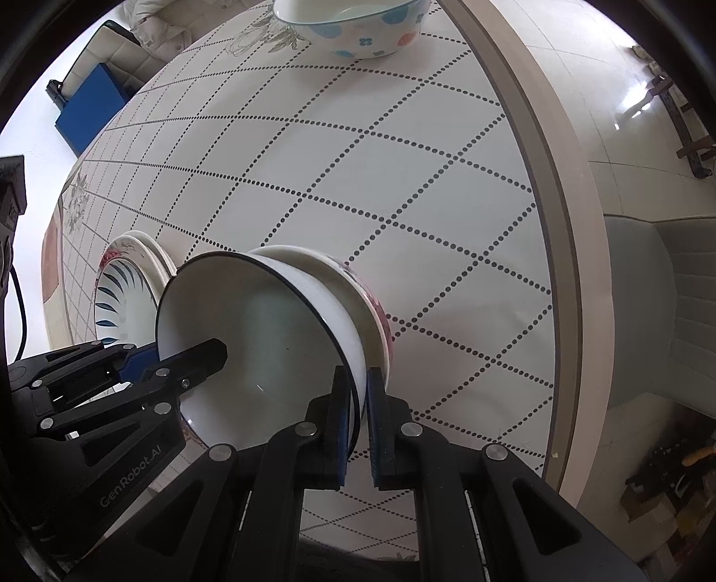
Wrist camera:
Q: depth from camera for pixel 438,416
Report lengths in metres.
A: 0.174 metres.
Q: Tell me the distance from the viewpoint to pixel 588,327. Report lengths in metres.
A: 0.137 metres.
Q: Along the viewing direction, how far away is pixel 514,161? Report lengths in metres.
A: 0.138 metres.
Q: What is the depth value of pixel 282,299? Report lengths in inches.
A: 6.1 inches.
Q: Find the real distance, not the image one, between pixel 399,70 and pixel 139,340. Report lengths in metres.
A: 0.340 metres.
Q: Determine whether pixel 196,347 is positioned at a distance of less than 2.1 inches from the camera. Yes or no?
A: No.
